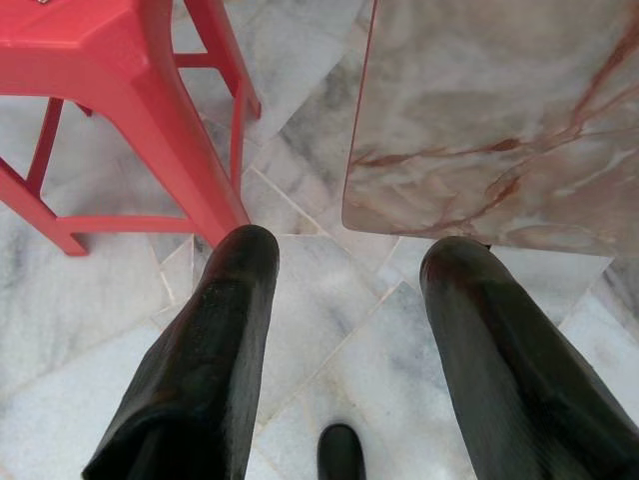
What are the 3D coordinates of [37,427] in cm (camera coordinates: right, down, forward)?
(-44.4, 28.9, 63.3)

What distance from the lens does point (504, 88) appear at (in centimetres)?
25.2

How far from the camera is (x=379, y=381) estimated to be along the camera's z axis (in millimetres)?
657

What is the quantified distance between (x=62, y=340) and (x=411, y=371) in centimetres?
58.3

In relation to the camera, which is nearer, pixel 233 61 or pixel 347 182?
pixel 347 182

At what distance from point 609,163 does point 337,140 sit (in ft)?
1.814

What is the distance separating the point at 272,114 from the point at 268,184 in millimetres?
162

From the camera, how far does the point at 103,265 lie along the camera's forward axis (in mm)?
718

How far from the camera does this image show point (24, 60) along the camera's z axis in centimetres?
31.6

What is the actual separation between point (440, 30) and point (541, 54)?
6.0 cm

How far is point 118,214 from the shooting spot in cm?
75.2

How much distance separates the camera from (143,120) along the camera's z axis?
37.7 cm

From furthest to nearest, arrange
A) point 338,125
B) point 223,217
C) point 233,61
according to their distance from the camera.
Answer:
1. point 338,125
2. point 233,61
3. point 223,217

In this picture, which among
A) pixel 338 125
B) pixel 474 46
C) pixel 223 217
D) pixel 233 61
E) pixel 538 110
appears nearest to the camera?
pixel 474 46

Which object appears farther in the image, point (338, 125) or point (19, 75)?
point (338, 125)

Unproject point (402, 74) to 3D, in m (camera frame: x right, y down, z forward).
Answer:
(0.051, -0.104, 0.250)

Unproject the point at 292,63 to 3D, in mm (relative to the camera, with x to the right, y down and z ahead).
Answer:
(-63, -387, 872)

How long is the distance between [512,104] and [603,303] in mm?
613

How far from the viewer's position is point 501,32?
0.215 m

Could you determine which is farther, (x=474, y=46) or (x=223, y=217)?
(x=223, y=217)

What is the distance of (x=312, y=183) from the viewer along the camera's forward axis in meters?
0.776

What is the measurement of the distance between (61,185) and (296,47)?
55.8cm

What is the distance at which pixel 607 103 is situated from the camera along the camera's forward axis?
0.836 feet
